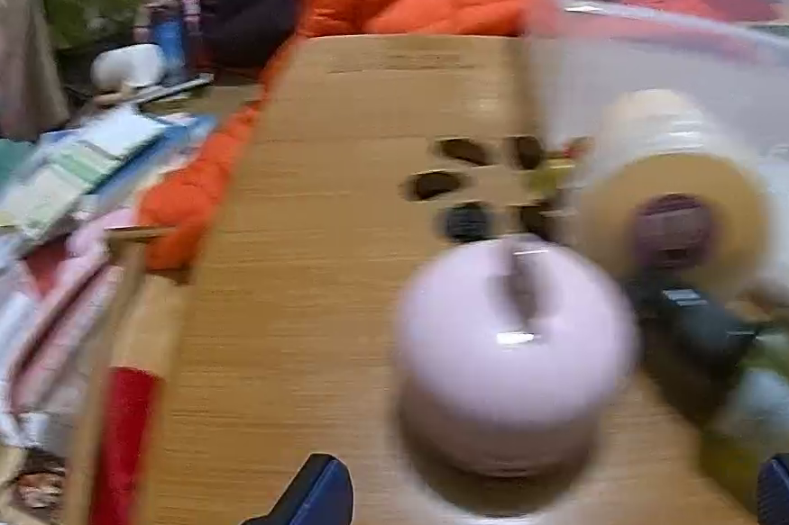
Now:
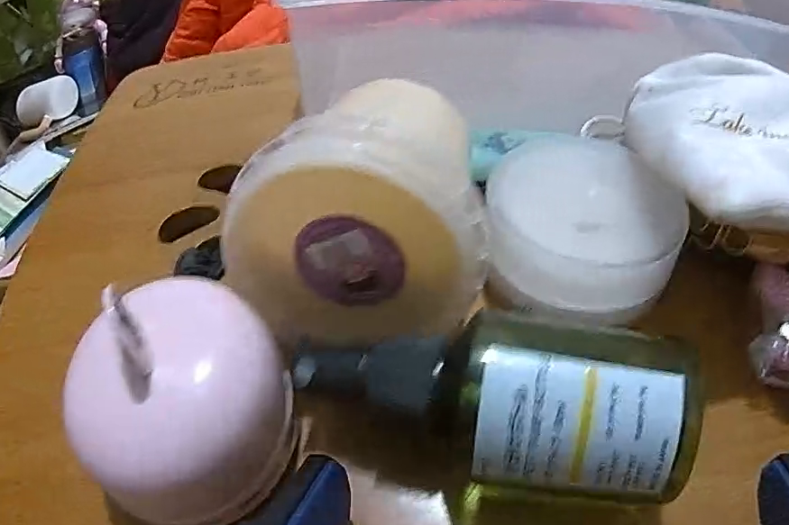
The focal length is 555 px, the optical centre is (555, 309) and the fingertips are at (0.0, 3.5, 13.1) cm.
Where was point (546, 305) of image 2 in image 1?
[779, 286]
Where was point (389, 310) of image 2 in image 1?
[691, 275]
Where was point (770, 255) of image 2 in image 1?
out of view
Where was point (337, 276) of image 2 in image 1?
[657, 245]
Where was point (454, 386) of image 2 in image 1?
[743, 348]
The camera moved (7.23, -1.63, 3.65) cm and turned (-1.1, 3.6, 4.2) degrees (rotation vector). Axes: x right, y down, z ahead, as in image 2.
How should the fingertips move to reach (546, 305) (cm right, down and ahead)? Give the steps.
Same point in image 1: (779, 286)
Lens distortion: too large to triangulate
Depth by eye ~ 15.6 cm
Right of the camera = (x - centre x) * depth / focal length = (546 - 555) * 15.6 / 555 = -0.3 cm
Down from the camera = (y - centre y) * depth / focal length = (305 - 309) * 15.6 / 555 = -0.1 cm
Offset = (right, down, depth) - fingertips = (-0.3, -0.1, 15.6) - (0.0, 3.5, 13.1) = (-0.3, -3.6, 2.5) cm
Between the fingers? no
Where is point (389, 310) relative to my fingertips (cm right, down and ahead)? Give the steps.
Same point in image 1: (691, 275)
Lens distortion: small
Without the rotation = (691, 275) rotated by (1.1, -3.6, -4.2) degrees = (652, 256)
Parallax in x = 652 - 389 = 263 px
Pixels from centre = 652 - 555 = 97 px
Depth = (focal length * move right - pixels from centre * move ahead) / parallax = (555 * 7.23 - 97 * 3.65) / 263 = (4012.65 - 354.05) / 263 = 3658.6 / 263 = 13.9 cm
Right of the camera = (x - centre x) * depth / focal length = (389 - 555) * 13.9 / 555 = -4.2 cm
Down from the camera = (y - centre y) * depth / focal length = (310 - 309) * 13.9 / 555 = 0.0 cm
Offset = (right, down, depth) - fingertips = (-4.2, 0.0, 13.9) - (0.0, 3.5, 13.1) = (-4.2, -3.5, 0.8) cm
Between the fingers? no
